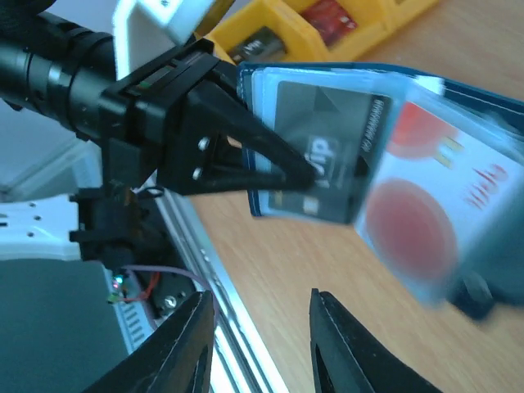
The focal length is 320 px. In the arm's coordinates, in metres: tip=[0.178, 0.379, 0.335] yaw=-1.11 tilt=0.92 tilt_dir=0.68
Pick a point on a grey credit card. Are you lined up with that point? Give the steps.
Grey credit card: at (336, 126)
Going straight down, the gripper lands at: (337, 335)
Offset right in the picture: about 0.026 m
Offset up in the picture: about 0.089 m
Picture right, in the arm's axes = (cos(yaw), sin(yaw)) = (cos(-1.11), sin(-1.11)) = (0.445, -0.896)
Picture up, in the arm's axes = (-sin(yaw), cos(yaw)) = (0.896, 0.445)
Move = offset right * picture right + offset up * picture up = 0.026 * (0.445, -0.896) + 0.089 * (0.896, 0.445) = (0.091, 0.016) m
Target = tip + move = (0.178, 0.379) + (0.091, 0.016) = (0.269, 0.395) m
Distance to move = sqrt(0.091^2 + 0.016^2) = 0.092 m
Lined up (within 0.02 m)? 0.092 >= 0.02, so no
